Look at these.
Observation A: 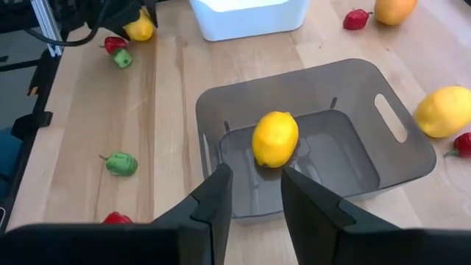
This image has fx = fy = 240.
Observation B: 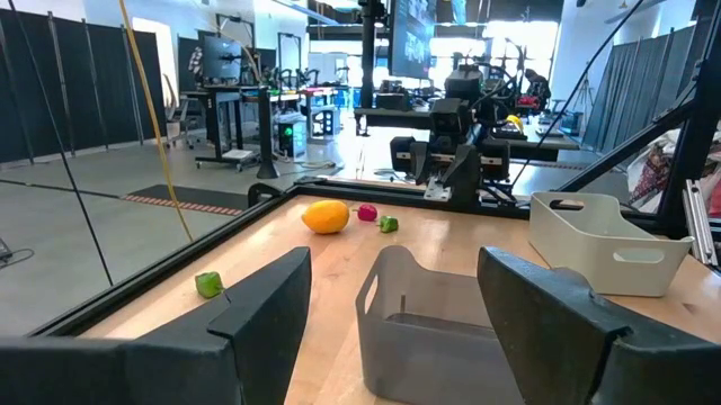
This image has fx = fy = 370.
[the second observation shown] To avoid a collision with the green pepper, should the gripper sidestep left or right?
Right.
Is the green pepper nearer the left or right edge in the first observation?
Left.
